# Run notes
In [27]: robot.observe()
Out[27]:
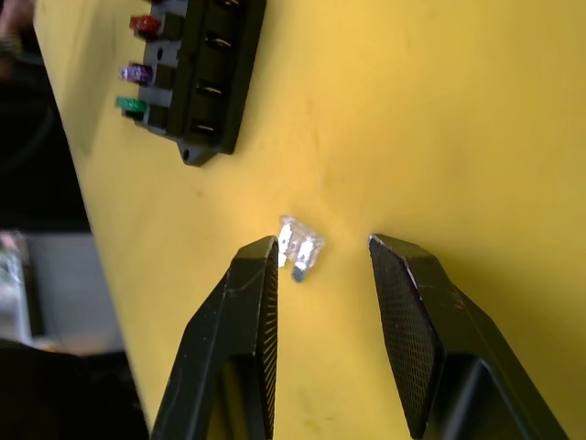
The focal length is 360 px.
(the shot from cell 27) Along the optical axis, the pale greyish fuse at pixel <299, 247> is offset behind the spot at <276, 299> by 3.6 cm.
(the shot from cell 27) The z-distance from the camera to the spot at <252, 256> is 8.1 cm.
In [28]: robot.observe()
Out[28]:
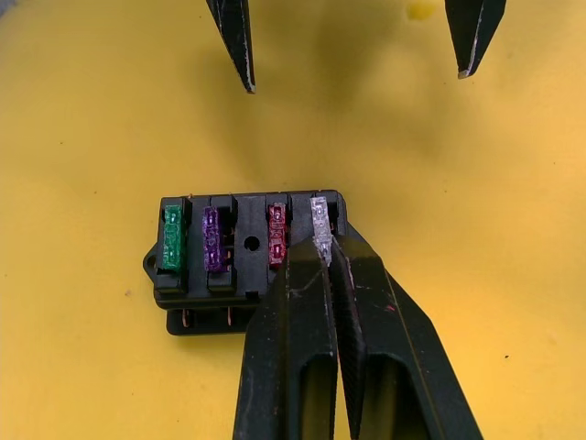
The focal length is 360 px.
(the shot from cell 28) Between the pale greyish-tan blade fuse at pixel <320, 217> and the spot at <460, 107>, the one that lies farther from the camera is the spot at <460, 107>.
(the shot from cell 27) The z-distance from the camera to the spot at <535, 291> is 7.7 cm.
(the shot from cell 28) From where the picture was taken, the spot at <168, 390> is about 13.7 cm away.
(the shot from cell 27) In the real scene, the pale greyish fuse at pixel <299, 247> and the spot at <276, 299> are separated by 3.8 cm, point to point.
